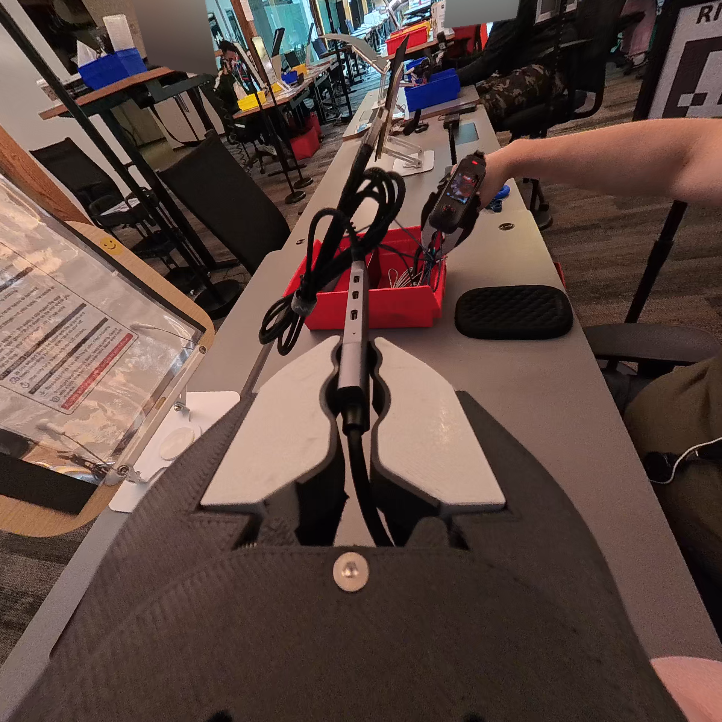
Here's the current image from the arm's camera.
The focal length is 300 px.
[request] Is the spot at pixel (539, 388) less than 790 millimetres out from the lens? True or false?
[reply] True.
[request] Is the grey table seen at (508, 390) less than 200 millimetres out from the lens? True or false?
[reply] False.
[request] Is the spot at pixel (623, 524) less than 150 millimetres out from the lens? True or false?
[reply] False.
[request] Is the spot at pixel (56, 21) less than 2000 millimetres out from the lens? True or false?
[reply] False.
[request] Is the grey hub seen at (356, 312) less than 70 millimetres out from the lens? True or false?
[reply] False.
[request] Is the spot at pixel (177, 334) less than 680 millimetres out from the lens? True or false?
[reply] True.
